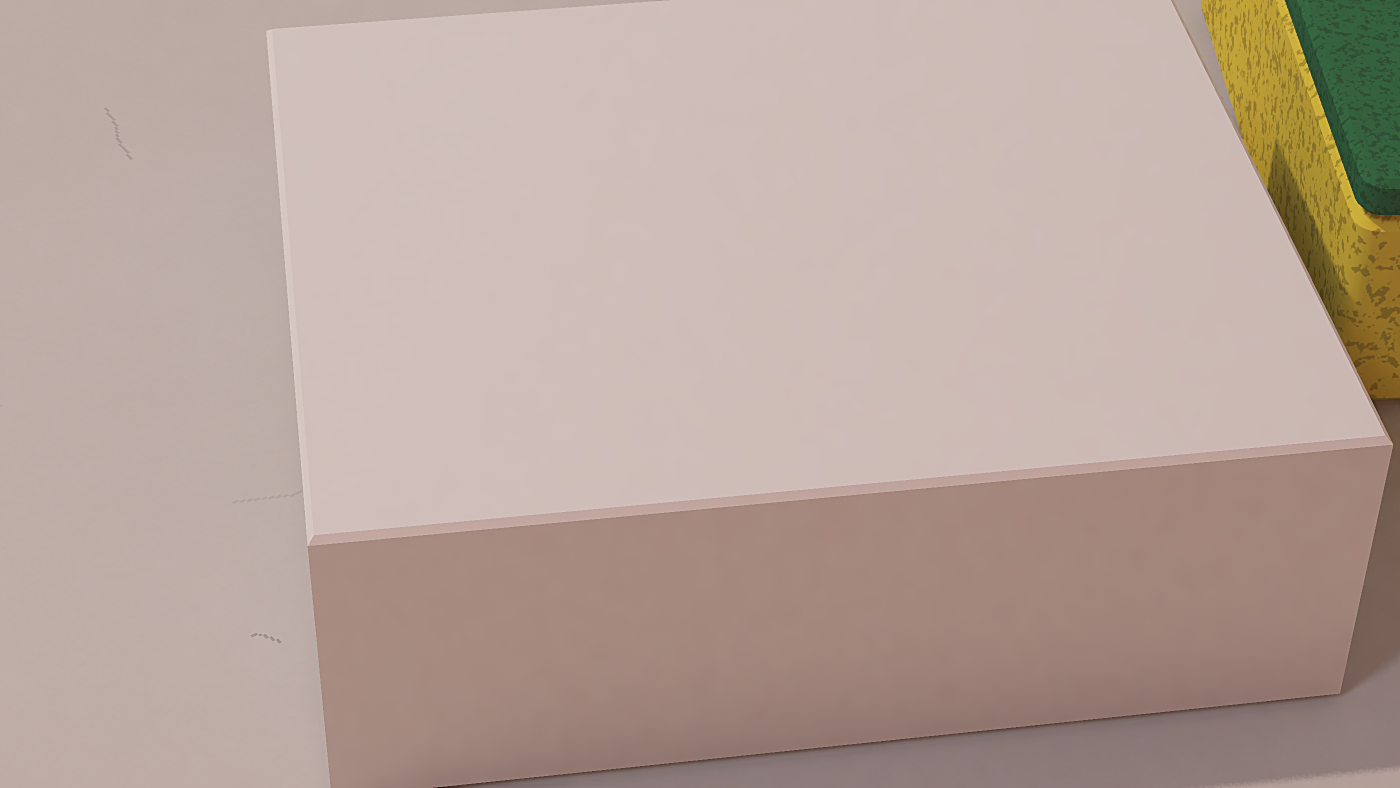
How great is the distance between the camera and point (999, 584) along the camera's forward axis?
358 mm

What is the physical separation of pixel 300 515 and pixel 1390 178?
15.0 centimetres

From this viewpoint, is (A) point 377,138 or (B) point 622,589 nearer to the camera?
(B) point 622,589

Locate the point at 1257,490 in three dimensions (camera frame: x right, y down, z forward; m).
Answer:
(0.065, 0.011, 0.354)

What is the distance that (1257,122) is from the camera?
0.458 meters

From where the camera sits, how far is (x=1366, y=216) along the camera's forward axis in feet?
1.322

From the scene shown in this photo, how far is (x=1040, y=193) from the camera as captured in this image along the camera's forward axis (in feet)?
1.272

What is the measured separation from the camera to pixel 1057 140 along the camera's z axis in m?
0.397

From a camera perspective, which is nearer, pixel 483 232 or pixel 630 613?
pixel 630 613

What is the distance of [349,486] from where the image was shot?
343 mm

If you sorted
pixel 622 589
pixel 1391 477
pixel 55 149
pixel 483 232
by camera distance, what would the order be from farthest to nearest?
pixel 55 149
pixel 1391 477
pixel 483 232
pixel 622 589

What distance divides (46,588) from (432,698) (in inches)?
2.56

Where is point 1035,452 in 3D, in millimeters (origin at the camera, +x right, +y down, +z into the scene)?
(39, 7, 350)

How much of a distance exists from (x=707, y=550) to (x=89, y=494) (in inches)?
3.98

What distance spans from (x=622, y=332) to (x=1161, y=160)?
0.078 metres

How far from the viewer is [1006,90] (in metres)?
0.405

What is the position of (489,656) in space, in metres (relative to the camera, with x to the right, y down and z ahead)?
(-0.024, 0.030, 0.352)

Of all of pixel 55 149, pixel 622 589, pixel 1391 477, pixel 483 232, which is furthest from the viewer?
pixel 55 149

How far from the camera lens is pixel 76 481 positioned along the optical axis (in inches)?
16.04

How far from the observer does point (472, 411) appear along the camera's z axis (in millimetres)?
354

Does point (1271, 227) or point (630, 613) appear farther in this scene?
point (1271, 227)

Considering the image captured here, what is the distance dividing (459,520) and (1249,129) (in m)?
0.175

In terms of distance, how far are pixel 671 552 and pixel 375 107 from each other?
0.286 feet
